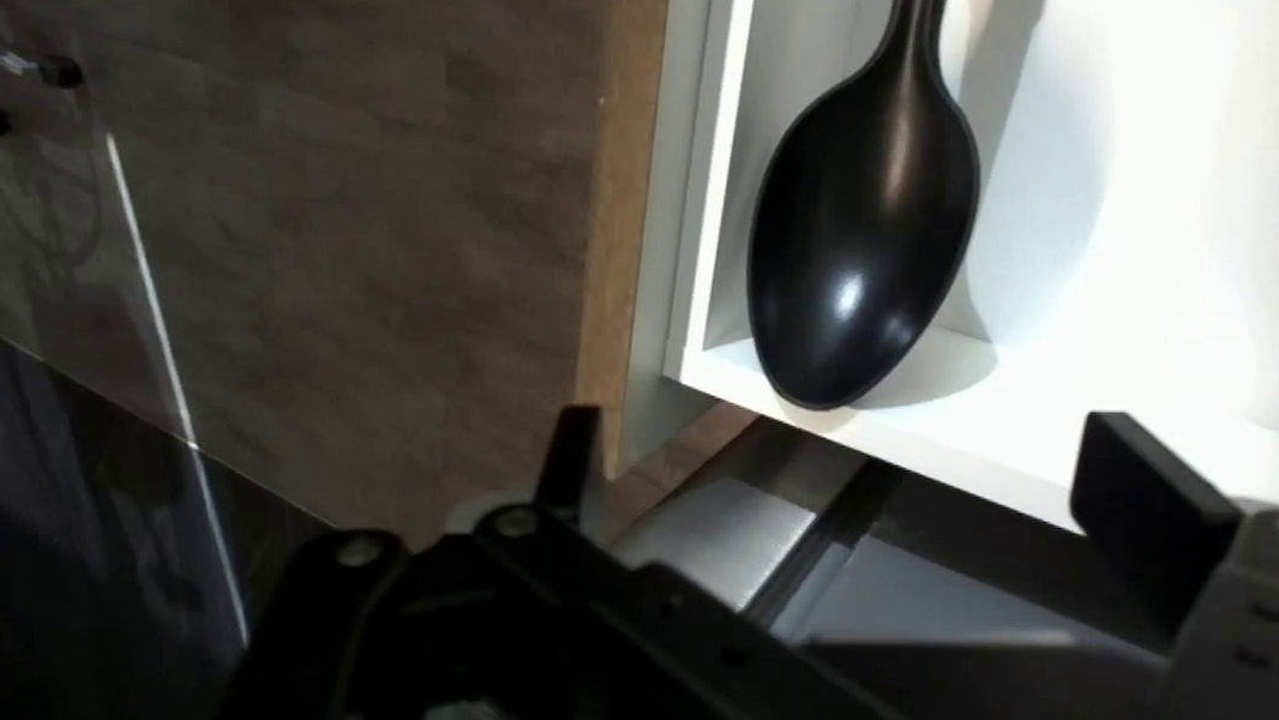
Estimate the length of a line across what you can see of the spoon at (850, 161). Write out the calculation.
Actual size ~ 6.0 cm
Endpoints: (770, 163), (979, 158)
Size in the image = sqrt((979 - 770)**2 + (163 - 158)**2) = 209 px
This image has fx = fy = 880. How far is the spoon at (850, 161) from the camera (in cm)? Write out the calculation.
Depth = focal length * actual size / size in the image = 880 * 6.0 / 209 = 25.3 cm
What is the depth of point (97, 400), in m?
2.274
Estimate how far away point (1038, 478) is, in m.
0.251
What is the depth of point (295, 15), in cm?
145.0
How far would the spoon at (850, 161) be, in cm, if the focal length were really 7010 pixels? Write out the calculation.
Depth = focal length * actual size / size in the image = 7010 * 6.0 / 209 = 201.2 cm
